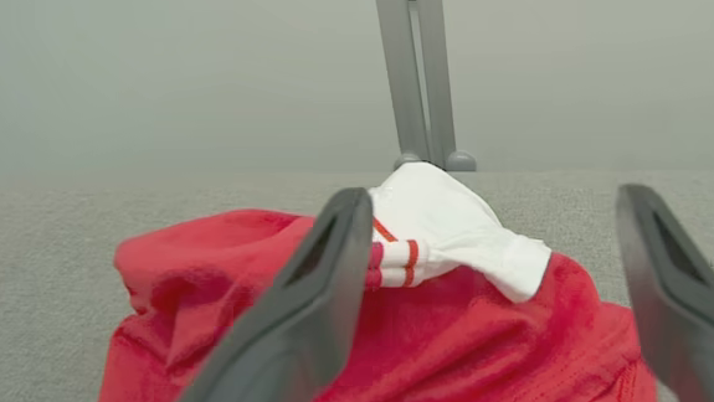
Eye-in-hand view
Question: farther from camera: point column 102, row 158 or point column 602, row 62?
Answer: point column 102, row 158

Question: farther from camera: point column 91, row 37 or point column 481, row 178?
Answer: point column 91, row 37

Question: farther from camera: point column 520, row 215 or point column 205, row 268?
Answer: point column 520, row 215

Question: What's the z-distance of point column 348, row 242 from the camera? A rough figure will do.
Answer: 10 centimeters

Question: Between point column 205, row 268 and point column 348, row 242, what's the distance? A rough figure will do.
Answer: 13 centimeters

